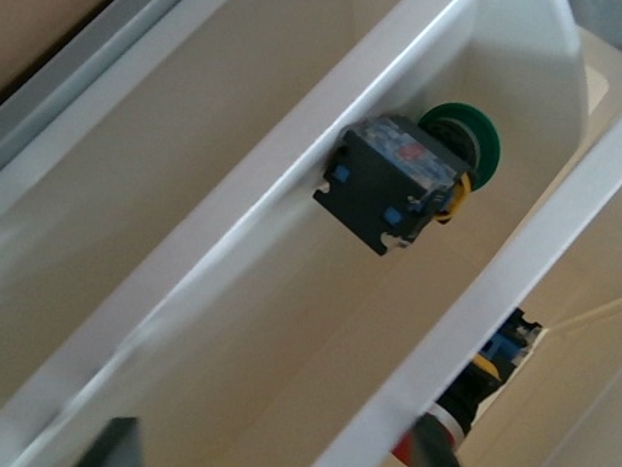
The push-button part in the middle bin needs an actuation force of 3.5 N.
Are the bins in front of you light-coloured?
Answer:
Yes, they are.
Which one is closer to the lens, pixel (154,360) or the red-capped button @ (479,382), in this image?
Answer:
pixel (154,360)
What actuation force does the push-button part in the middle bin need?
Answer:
3.5 N
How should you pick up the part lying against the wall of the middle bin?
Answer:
Grip it across its black body and lift it straight up, keeping clear of the bin wall.
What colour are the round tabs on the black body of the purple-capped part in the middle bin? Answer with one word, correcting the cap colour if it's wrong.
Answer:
Green
